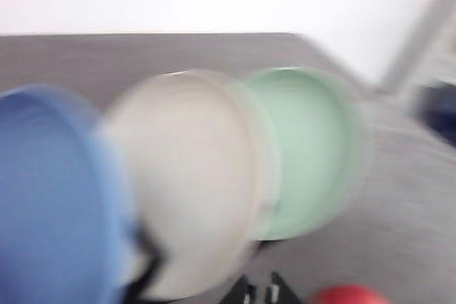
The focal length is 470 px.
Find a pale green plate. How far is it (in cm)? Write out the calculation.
Position in the image: (319, 133)
Opposite edges: (300, 67), (319, 226)
Size in the image = √((319 − 300)² + (226 − 67)²) = 160 px
Real size ≈ 18.8 cm
Distance = focal length × real size / size in the image = 470 × 18.8 / 160 = 55.2 cm
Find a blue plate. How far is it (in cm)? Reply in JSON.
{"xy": [31, 225], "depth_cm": 36.9}
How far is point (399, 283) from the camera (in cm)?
60.1
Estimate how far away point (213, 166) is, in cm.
43.3
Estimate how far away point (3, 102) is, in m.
0.364
